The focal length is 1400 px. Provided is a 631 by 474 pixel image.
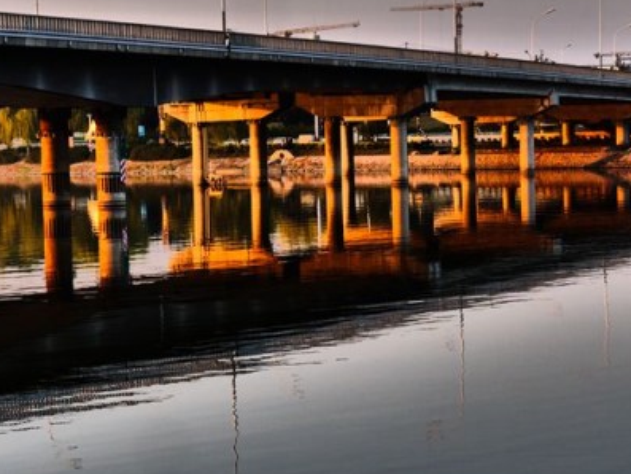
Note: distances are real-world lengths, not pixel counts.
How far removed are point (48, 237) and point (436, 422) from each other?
161 ft

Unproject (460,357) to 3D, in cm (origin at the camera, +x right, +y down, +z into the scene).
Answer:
(289, 240, 2804)

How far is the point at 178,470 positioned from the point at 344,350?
1040cm

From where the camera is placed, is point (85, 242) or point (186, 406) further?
point (85, 242)

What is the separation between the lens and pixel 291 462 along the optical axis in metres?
19.4

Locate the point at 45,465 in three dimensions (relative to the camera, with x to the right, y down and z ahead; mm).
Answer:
(-3729, 3153, 19689)

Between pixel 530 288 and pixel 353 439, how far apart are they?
2085cm

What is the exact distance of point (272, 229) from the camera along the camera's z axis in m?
71.1

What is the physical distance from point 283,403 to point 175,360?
5.61 metres

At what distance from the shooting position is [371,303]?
3785 centimetres

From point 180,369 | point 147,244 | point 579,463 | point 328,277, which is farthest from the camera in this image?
point 147,244

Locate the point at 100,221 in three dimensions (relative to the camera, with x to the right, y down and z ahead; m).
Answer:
(-12.13, -0.86, 80.29)

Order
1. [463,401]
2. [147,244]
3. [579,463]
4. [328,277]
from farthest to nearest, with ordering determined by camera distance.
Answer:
[147,244] > [328,277] > [463,401] > [579,463]

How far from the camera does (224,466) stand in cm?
1923

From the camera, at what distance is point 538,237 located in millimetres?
61304

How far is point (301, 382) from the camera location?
25.5 m

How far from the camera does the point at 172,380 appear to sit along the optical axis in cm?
2617

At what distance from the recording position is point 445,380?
25.3 metres

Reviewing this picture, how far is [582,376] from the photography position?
82.6 ft

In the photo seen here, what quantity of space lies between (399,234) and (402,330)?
108ft

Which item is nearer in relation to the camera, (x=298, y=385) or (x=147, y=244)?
(x=298, y=385)

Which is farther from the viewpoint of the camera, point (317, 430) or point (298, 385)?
point (298, 385)

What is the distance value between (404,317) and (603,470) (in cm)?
1646
